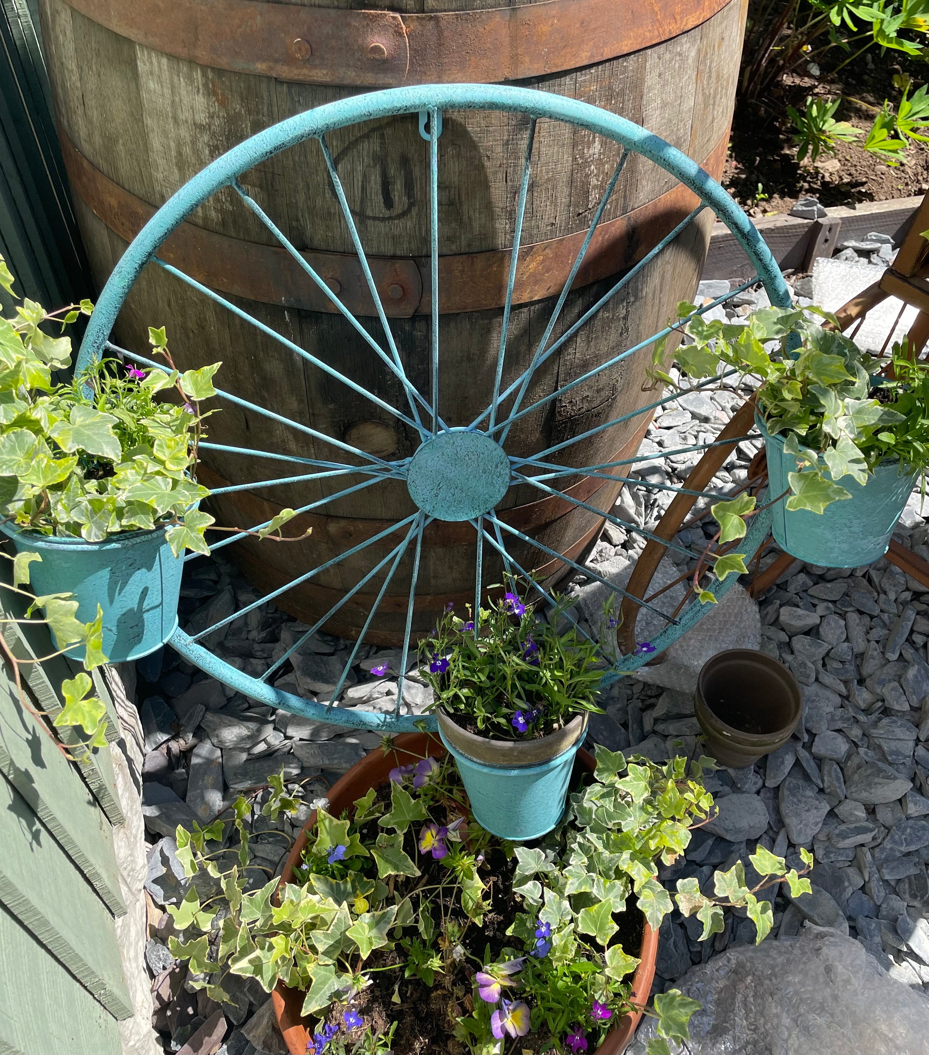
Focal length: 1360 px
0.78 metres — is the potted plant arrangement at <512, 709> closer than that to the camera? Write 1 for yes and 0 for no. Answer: 0
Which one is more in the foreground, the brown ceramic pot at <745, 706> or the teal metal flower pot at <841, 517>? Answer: In this photo, of the brown ceramic pot at <745, 706> and the teal metal flower pot at <841, 517>, the one closer to the camera is the teal metal flower pot.
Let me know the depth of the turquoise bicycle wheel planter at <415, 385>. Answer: In this image, the depth of the turquoise bicycle wheel planter at <415, 385> is roughly 1.2 metres.
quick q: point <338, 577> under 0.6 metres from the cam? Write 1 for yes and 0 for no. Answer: 0
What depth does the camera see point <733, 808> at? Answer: The distance from the camera to point <733, 808> is 1.4 metres.
